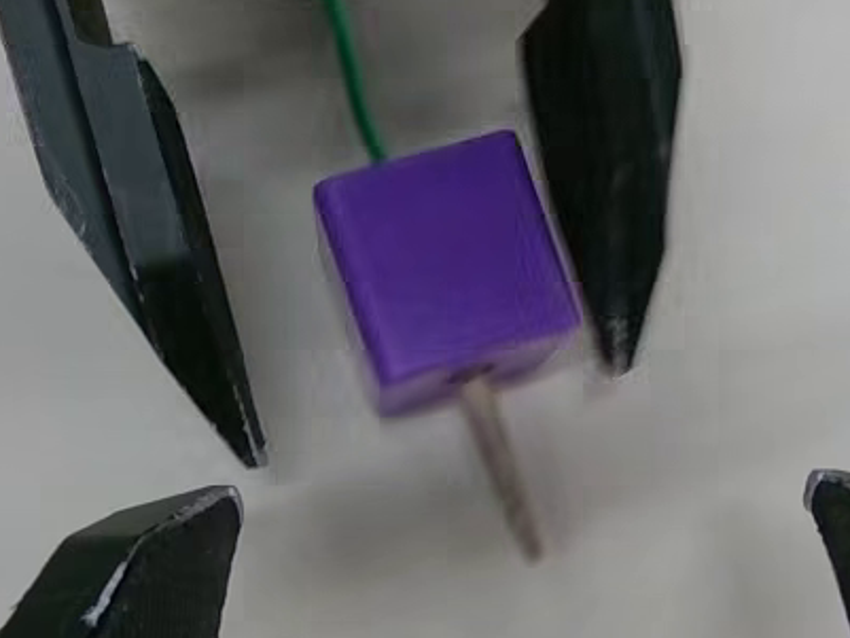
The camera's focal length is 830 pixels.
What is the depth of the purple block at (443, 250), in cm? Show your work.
Real size: about 3.1 cm
Opposite edges: (415, 157), (480, 370)
Size in pixels = sqrt((480 - 415)^2 + (370 - 157)^2) = 223 px
Depth = focal length * real size / size in pixels = 830 * 3.1 / 223 = 11.5 cm
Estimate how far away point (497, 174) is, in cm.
11.7
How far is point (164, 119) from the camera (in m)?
0.11
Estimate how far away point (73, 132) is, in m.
0.10
